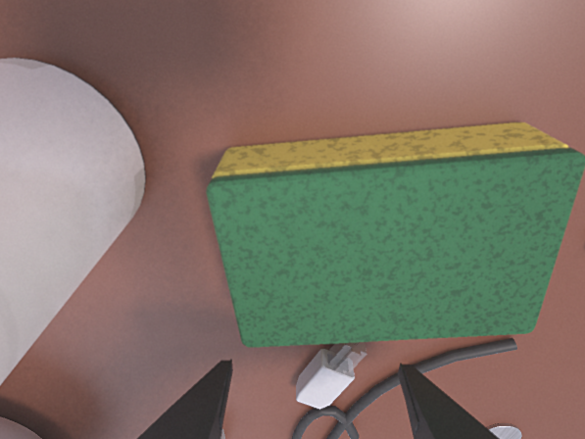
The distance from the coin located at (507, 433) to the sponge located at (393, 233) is 176 mm.
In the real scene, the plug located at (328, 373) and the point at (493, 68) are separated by 138 mm, point to point.
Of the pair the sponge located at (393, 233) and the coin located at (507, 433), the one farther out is the coin.
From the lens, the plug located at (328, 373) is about 171 mm away.
